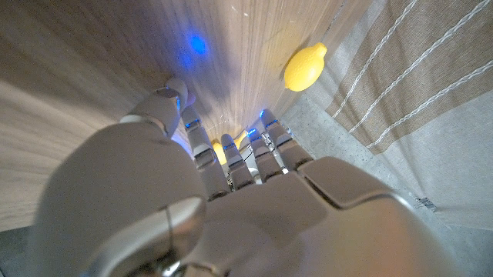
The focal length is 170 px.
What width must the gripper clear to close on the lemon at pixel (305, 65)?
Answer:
It measures about 2.1 in.
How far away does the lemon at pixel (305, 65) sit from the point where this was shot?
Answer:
Depth: 10.8 in.
